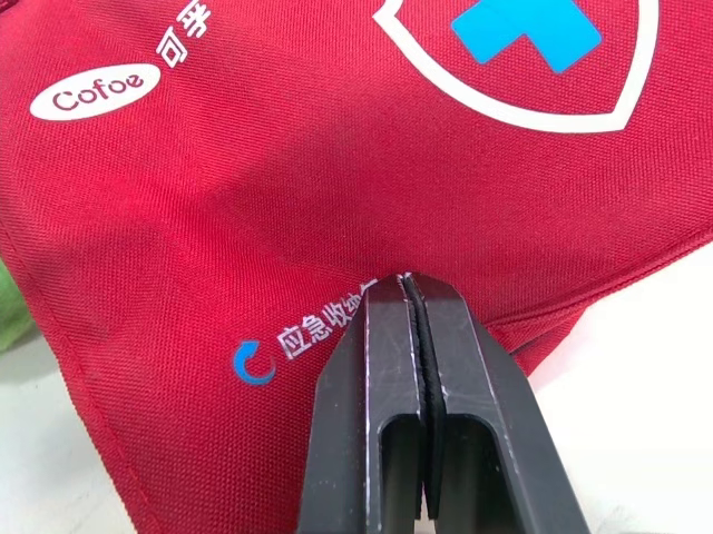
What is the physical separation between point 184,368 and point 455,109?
3.21 inches

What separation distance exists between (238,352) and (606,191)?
0.09 meters

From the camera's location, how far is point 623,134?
0.10 metres

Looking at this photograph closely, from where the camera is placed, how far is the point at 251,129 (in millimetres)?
107

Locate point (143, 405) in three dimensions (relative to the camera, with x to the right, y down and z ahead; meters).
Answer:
(-0.041, 0.027, 0.083)

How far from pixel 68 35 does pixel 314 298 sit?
11.3 centimetres

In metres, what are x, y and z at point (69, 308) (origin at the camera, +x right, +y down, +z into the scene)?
(-0.062, 0.009, 0.095)

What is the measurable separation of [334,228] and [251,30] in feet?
0.18

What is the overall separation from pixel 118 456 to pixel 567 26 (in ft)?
0.44

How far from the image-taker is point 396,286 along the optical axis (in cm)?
8.8

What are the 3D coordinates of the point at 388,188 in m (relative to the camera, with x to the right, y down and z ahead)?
(0.008, -0.018, 0.102)

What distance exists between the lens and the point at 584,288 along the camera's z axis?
98 mm

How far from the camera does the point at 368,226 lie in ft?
0.33

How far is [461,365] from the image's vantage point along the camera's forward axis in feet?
0.21

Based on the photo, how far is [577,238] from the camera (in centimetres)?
9.8

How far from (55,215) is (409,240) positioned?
0.270 feet

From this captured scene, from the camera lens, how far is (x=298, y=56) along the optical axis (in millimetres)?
105

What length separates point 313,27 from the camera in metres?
0.11
